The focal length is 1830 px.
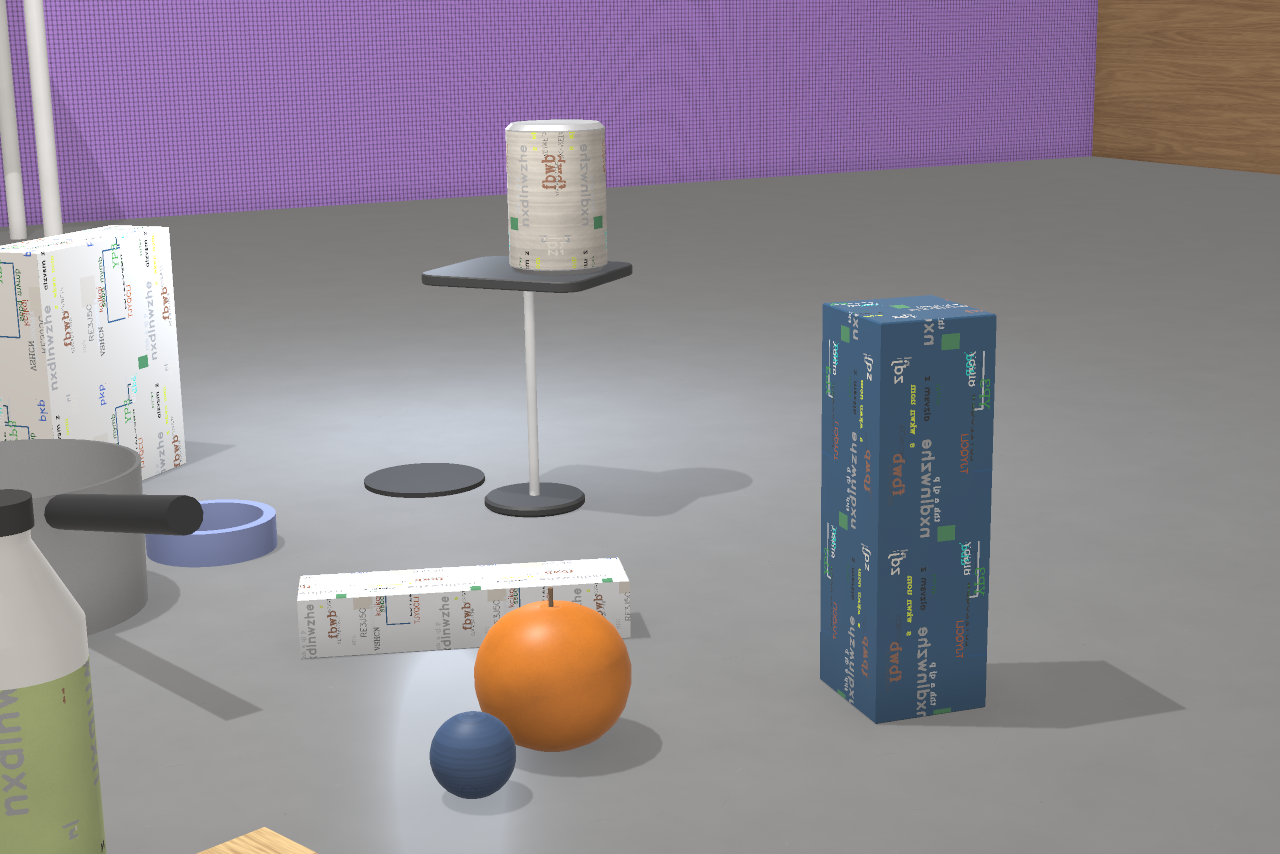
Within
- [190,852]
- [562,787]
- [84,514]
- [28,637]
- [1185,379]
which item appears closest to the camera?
[28,637]

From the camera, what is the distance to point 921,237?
3002 mm

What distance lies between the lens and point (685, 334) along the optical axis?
2160 mm

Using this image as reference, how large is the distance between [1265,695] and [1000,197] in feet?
8.713

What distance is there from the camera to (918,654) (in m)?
0.988

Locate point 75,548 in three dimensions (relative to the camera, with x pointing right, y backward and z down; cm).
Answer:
(-35.0, -113.3, 7.5)

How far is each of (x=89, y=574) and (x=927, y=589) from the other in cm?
52.4

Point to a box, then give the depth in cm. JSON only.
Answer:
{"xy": [906, 504], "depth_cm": 96.6}

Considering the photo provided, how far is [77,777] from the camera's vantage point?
0.784 meters

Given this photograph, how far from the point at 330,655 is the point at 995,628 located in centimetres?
40.9

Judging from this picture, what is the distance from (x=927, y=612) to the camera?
984 mm

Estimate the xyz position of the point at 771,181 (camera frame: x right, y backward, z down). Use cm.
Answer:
(28.6, -397.4, -53.4)

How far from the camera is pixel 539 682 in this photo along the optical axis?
3.023ft

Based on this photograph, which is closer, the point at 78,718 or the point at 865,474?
the point at 78,718

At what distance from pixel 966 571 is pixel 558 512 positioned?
0.479 meters

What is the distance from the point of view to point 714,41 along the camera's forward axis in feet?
12.943

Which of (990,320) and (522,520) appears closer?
(990,320)

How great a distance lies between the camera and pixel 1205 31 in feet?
13.408
